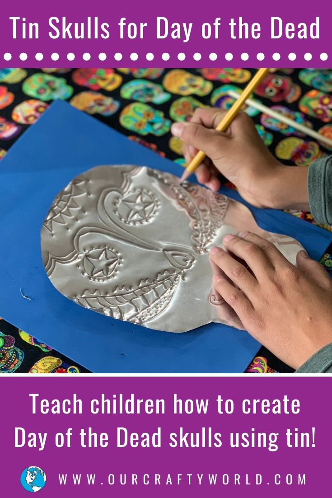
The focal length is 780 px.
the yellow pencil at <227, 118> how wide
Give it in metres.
0.008 meters
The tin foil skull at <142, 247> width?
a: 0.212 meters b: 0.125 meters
b: 0.125 meters
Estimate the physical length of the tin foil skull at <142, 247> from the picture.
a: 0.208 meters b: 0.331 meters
a: 0.208 meters
